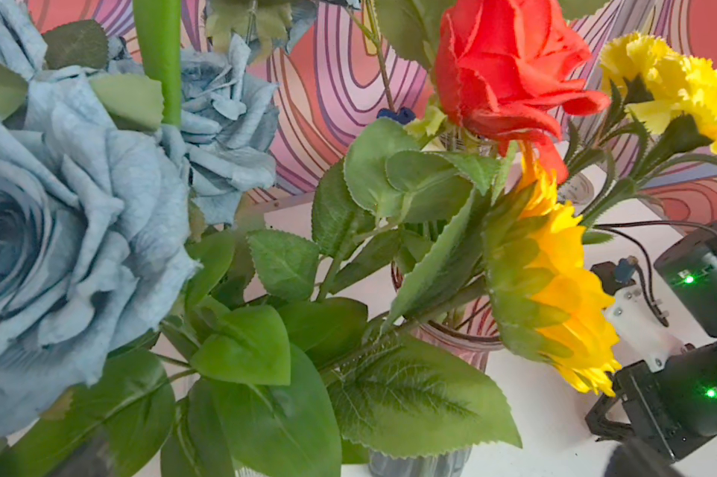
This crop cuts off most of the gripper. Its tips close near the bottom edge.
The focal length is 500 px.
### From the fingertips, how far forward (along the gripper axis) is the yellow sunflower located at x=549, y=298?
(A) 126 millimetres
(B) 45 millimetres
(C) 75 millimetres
C

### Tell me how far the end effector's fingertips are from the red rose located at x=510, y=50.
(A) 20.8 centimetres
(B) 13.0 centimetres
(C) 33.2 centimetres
B

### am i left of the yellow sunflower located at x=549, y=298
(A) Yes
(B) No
A

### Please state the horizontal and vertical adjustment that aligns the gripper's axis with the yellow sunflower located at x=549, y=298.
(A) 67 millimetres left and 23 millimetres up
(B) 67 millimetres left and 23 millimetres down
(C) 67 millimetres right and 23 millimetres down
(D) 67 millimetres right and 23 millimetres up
C

